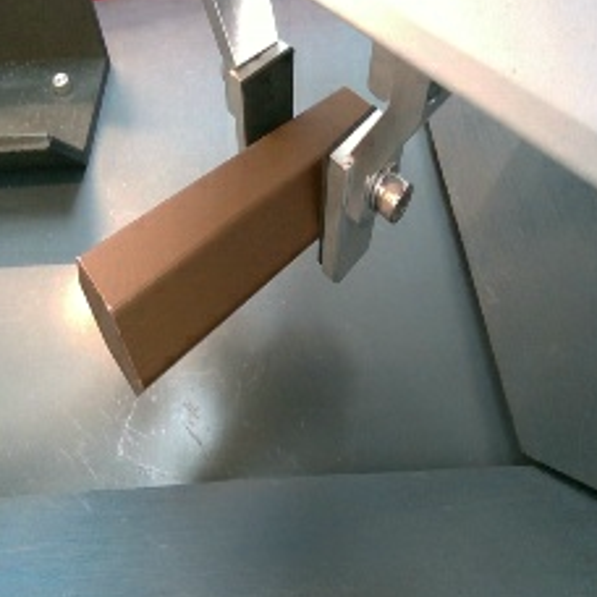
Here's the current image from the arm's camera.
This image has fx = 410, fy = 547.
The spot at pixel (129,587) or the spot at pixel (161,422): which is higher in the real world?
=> the spot at pixel (129,587)
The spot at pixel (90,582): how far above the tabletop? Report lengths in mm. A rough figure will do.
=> roughly 37 millimeters
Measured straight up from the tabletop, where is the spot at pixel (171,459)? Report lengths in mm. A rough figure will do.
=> roughly 0 millimeters
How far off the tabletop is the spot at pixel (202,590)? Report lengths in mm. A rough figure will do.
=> roughly 40 millimeters
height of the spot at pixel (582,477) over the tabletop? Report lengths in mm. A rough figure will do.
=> roughly 23 millimeters
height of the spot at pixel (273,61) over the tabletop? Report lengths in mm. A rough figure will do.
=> roughly 92 millimeters
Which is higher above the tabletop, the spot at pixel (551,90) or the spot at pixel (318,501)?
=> the spot at pixel (551,90)
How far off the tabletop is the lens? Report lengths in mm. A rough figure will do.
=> roughly 168 millimeters
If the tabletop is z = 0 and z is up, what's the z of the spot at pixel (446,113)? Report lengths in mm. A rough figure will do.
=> roughly 15 millimeters
